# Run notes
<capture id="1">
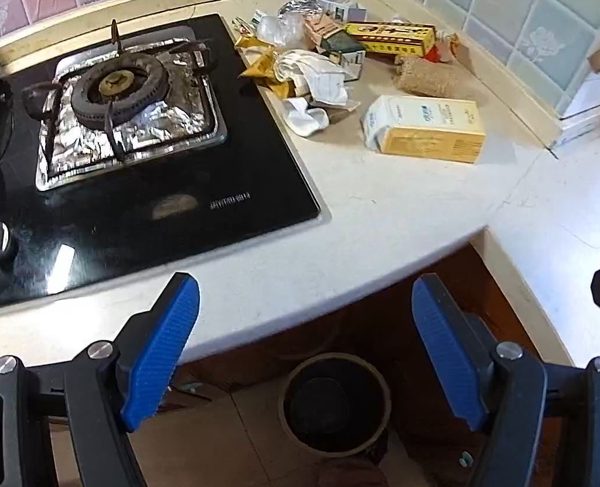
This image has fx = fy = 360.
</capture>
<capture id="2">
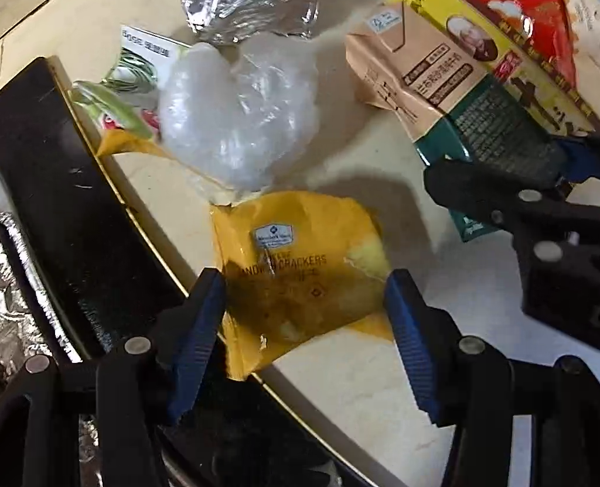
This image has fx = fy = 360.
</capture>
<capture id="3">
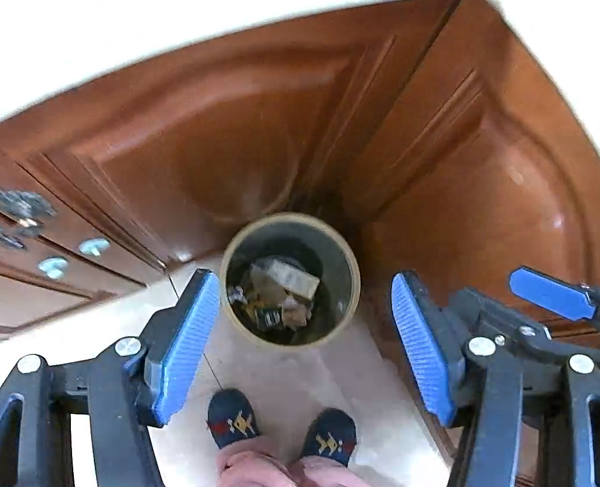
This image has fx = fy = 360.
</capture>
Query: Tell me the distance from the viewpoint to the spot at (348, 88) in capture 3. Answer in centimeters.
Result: Approximately 30.2 cm
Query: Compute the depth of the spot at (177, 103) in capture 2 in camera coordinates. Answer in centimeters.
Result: Approximately 12.1 cm
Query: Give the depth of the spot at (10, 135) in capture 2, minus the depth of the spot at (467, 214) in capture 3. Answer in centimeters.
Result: -19.7 cm
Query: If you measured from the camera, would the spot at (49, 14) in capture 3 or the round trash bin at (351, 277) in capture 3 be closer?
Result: The spot at (49, 14) in capture 3
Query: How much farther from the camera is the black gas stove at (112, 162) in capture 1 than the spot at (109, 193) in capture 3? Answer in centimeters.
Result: 5.7 cm
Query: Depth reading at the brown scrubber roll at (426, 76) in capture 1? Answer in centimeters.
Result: Approximately 40.7 cm
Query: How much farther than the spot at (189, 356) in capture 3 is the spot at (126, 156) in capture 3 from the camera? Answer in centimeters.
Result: Approximately 15.5 cm
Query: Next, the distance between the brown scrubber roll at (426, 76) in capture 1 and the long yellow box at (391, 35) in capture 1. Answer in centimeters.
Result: Approximately 8.5 cm
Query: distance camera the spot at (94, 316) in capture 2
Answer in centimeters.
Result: Approximately 14.6 cm
